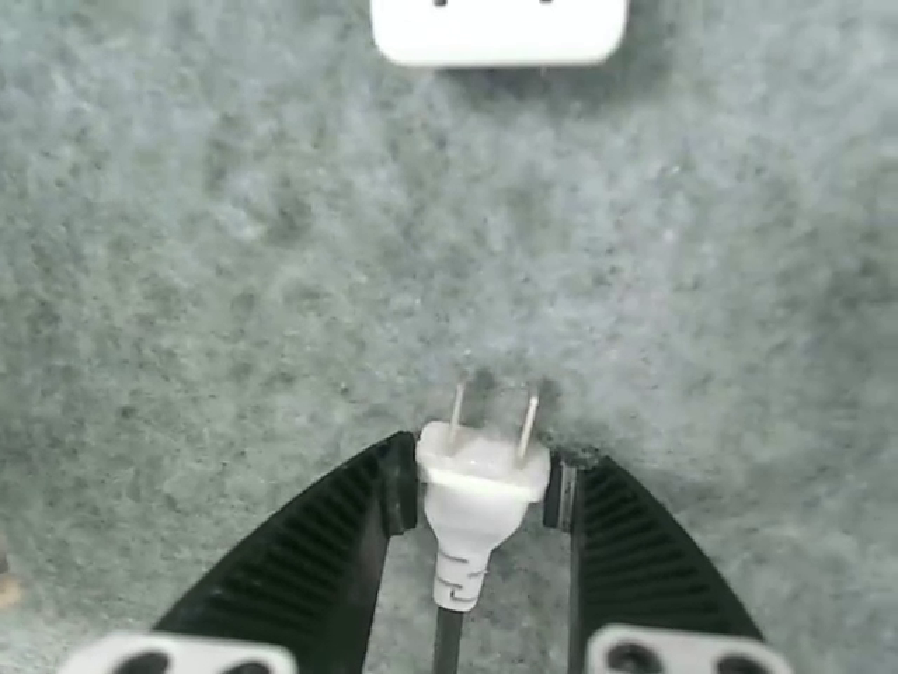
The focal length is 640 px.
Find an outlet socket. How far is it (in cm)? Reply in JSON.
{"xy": [498, 31], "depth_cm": 8.4}
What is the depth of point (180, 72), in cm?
10.6
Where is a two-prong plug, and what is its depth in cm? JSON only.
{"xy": [477, 492], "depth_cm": 11.9}
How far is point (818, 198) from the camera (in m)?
0.106
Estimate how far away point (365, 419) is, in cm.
13.6
